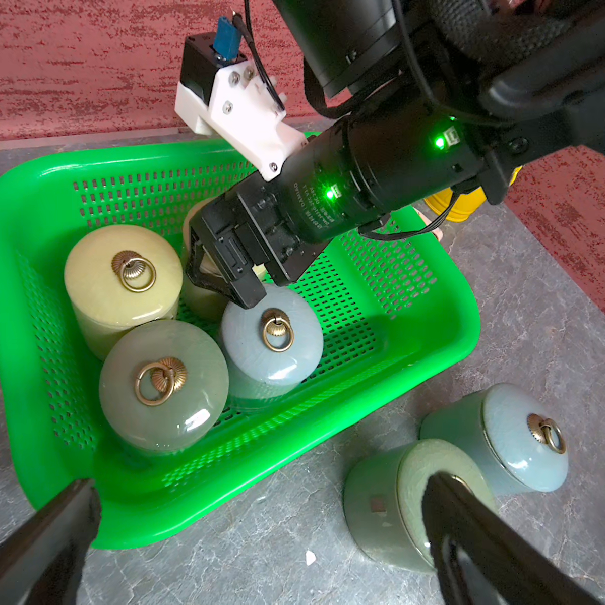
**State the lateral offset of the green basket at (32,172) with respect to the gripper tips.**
left 17.2 centimetres

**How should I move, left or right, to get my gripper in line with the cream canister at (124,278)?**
left

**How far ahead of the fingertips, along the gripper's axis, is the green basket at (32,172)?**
about 20.7 centimetres

